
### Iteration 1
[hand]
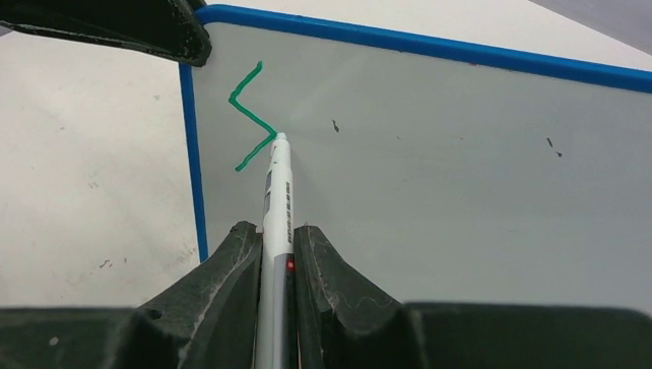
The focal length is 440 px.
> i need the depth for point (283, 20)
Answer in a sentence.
From where the picture was taken, point (283, 20) is about 16.6 cm away.
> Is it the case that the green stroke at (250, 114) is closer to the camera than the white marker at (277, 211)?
No
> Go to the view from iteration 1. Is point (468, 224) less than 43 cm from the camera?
Yes

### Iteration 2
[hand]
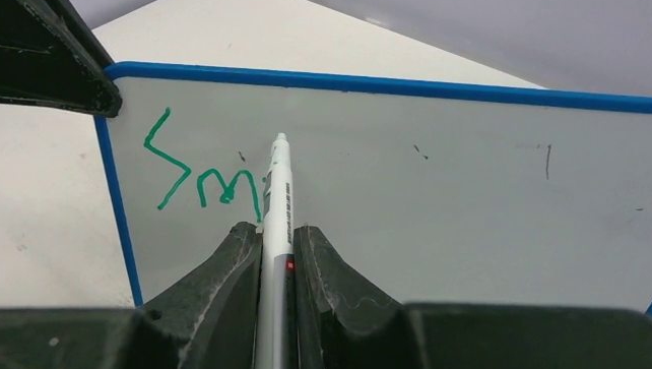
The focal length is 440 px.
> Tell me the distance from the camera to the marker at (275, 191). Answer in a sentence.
The camera is separated from the marker at (275, 191) by 15.6 cm.
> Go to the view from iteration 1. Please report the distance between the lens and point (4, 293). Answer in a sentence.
Seen from the camera, point (4, 293) lies at a depth of 31.5 cm.

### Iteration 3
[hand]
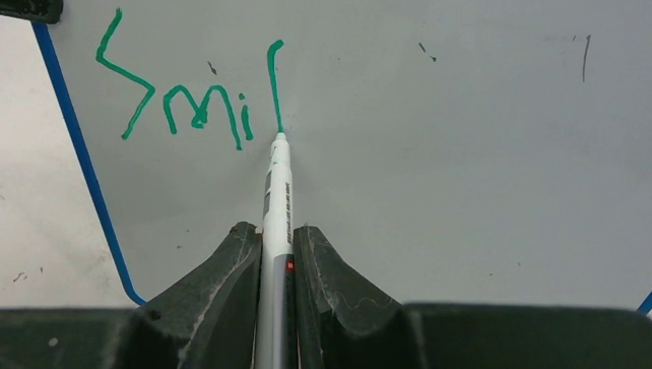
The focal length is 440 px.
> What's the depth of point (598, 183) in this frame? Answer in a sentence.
The depth of point (598, 183) is 20.8 cm.
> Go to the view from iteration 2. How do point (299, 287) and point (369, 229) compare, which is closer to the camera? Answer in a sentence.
Comparing how far point (299, 287) and point (369, 229) are from the camera, the nearer is point (299, 287).
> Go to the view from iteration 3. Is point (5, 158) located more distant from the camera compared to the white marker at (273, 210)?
Yes
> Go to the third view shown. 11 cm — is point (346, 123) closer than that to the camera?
No
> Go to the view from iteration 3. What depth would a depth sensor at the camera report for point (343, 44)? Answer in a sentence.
The range from the camera to point (343, 44) is 17.0 cm.
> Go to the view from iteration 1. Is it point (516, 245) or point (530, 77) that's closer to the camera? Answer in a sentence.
Of point (530, 77) and point (516, 245), the one nearer the lens is point (530, 77).
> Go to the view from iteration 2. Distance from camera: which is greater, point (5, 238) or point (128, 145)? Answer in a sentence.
Ranking point (5, 238) and point (128, 145) by depth, the farther comes out as point (5, 238).
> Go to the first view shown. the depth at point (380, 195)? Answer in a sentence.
The depth of point (380, 195) is 20.5 cm.
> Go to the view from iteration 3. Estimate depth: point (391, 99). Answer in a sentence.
The depth of point (391, 99) is 18.4 cm.
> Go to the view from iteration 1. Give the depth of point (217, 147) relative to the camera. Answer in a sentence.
Measured from the camera, point (217, 147) is 21.0 cm away.
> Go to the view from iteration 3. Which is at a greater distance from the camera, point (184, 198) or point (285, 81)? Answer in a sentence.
Measured from the camera, the farther of point (184, 198) and point (285, 81) is point (184, 198).
